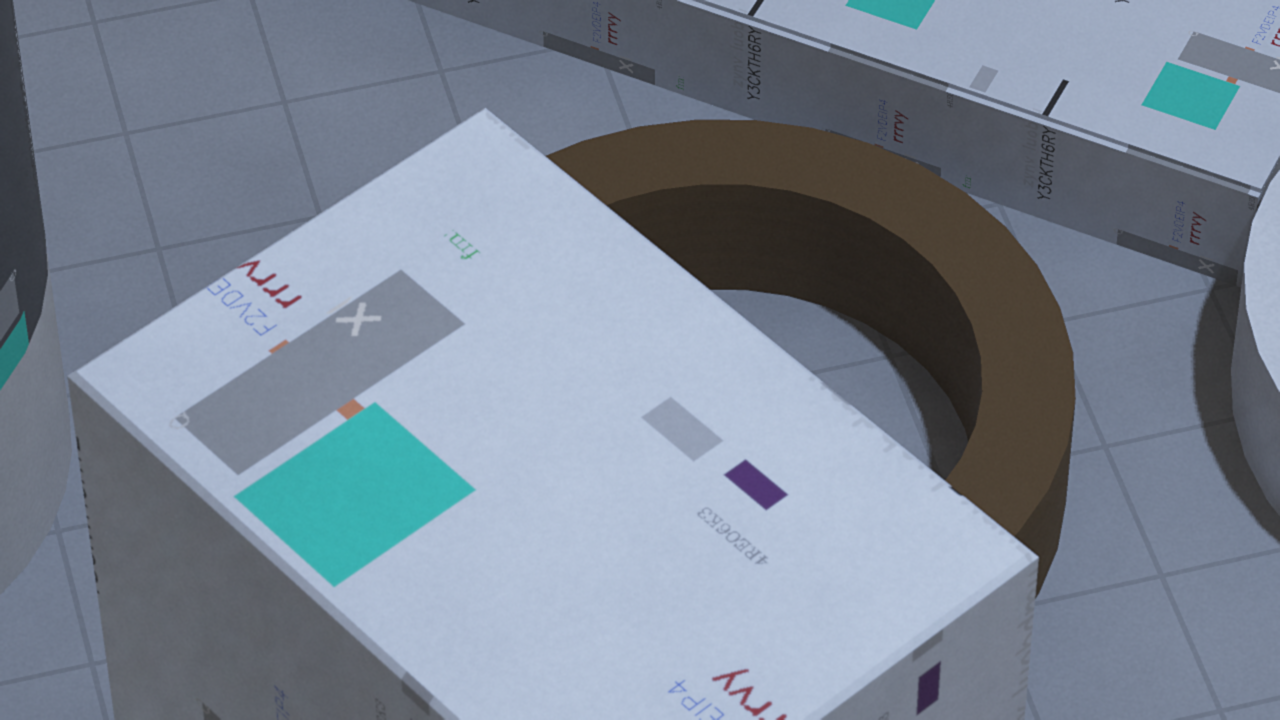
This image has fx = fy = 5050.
How far back from the lens is the surface at [254, 517]?
A. 26.8 centimeters
B. 114.2 centimeters
C. 55.3 centimeters
D. 13.0 centimeters
C. 55.3 centimeters
How far does the camera sit from the surface at [824, 11]?
A. 8.2 centimeters
B. 37.3 centimeters
C. 17.4 centimeters
D. 79.5 centimeters
D. 79.5 centimeters
Would you say the surface at [489, 610] lies more than 30 centimeters from where the camera is?
A. Yes
B. No
A. Yes
distance from camera to the surface at [408, 235]?
A. 96.3 centimeters
B. 58.1 centimeters
B. 58.1 centimeters
how far is the surface at [693, 715] from the surface at [489, 610] in real life
A. 3.7 centimeters
B. 2.6 centimeters
B. 2.6 centimeters
I'd like the distance from the camera to the surface at [703, 339].
A. 57.0 centimeters
B. 92.3 centimeters
C. 35.2 centimeters
D. 21.7 centimeters
A. 57.0 centimeters
What's the 3D distance the surface at [824, 11] to the surface at [703, 339]?
A. 42.5 centimeters
B. 23.3 centimeters
B. 23.3 centimeters
If you measured from the camera, would the surface at [85, 220] or the surface at [693, 715] be closer?
A. the surface at [693, 715]
B. the surface at [85, 220]
A. the surface at [693, 715]
